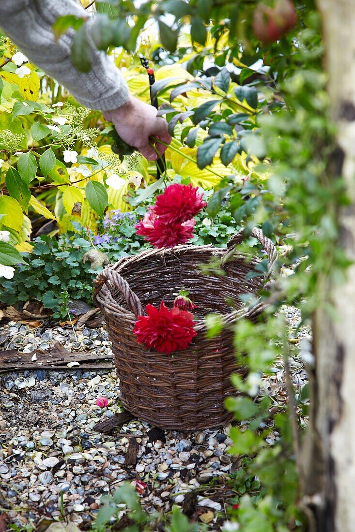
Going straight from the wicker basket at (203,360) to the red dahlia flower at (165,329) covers 0.1 m.
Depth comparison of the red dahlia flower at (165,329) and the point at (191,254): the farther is the point at (191,254).
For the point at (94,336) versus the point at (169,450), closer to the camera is the point at (169,450).
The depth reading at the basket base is 1.6 m.
